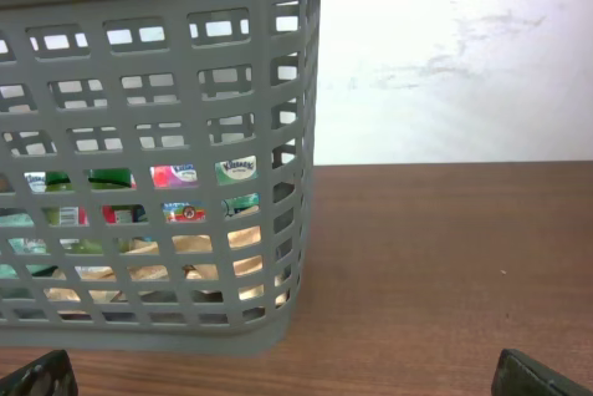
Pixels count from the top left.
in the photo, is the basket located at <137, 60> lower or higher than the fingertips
higher
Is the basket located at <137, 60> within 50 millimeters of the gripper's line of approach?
no
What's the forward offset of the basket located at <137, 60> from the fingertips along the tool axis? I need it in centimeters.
11.7
